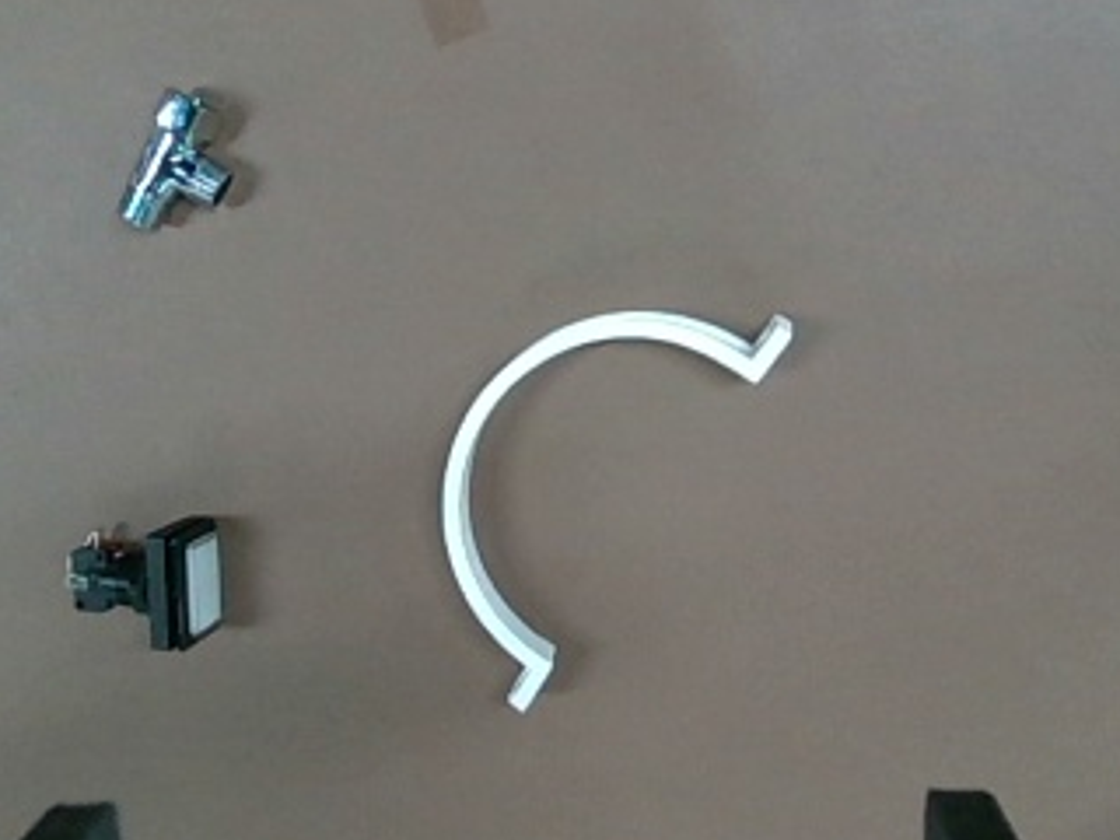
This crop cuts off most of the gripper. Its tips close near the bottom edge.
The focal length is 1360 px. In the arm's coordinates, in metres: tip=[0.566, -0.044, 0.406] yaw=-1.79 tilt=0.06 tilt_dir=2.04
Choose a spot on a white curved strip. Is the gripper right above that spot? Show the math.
White curved strip: at (642, 323)
Where the gripper would land: (636, 339)
Error right in the image ≈ 0.003 m
Error up in the image ≈ 0.007 m
Image right, in the arm's axes = (cos(yaw), sin(yaw)) = (cos(-1.79), sin(-1.79)) = (-0.217, -0.976)
Image up, in the arm's axes = (-sin(yaw), cos(yaw)) = (0.976, -0.217)
Move = error right × image right + error up × image up = 0.003 × (-0.217, -0.976) + 0.007 × (0.976, -0.217) = (0.006, -0.004) m
New position = tip + move = (0.566, -0.044) + (0.006, -0.004) = (0.572, -0.048) m
Distance to move = √(0.006² + (-0.004)²) = 0.007 m
Lined up (within 0.02 m)? 0.007 < 0.02, so yes
